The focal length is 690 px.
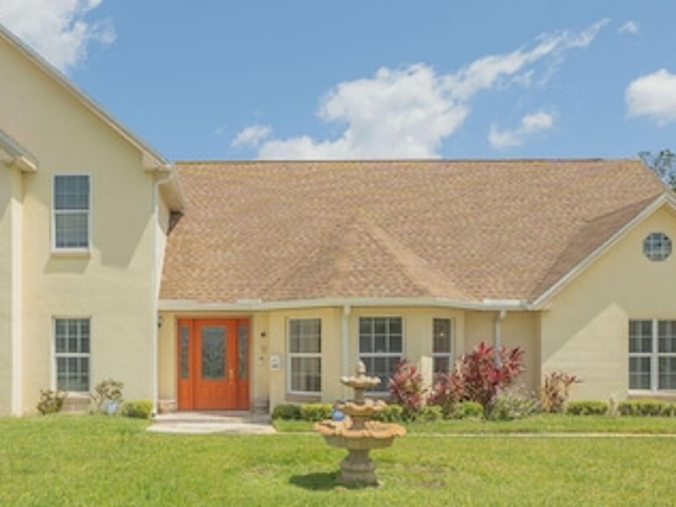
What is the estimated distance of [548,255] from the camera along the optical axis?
20182 millimetres

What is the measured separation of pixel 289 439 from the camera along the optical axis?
12736 millimetres

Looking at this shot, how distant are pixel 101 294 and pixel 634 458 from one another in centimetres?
1223

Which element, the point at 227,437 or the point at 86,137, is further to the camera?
the point at 86,137

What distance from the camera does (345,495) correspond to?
8.36 m

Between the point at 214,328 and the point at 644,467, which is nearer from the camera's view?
the point at 644,467

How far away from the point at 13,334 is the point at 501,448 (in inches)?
450

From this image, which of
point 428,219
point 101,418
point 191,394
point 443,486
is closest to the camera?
point 443,486

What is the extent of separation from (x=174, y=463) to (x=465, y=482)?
4.33 metres

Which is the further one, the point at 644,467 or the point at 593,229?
the point at 593,229

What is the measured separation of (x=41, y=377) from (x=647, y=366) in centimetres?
1546

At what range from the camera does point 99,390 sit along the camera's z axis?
1631 centimetres

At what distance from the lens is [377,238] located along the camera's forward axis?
61.5 feet

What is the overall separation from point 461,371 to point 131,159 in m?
9.71

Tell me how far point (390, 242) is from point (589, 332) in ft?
18.4

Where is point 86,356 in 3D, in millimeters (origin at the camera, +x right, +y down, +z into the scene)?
(-6335, 2581, 16680)

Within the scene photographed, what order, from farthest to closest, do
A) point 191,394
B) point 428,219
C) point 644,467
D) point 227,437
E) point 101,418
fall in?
point 428,219, point 191,394, point 101,418, point 227,437, point 644,467

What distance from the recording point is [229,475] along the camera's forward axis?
9379 mm

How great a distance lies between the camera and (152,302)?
16828 mm

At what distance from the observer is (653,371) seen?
1833 cm

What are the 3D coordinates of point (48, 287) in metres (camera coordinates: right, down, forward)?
(-7.25, 0.86, 16.65)

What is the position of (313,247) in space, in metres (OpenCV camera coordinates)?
(-0.74, -0.14, 19.57)

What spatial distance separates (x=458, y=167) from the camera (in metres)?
25.0
